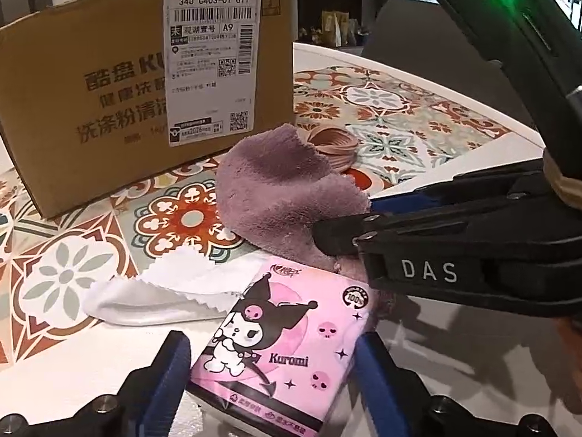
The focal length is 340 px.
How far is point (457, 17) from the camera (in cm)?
5.9
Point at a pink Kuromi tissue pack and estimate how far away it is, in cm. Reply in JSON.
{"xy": [271, 371], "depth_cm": 11.2}
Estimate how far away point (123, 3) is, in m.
0.157
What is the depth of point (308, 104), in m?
0.353
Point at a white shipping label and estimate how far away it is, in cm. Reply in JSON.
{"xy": [213, 18], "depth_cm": 19.5}
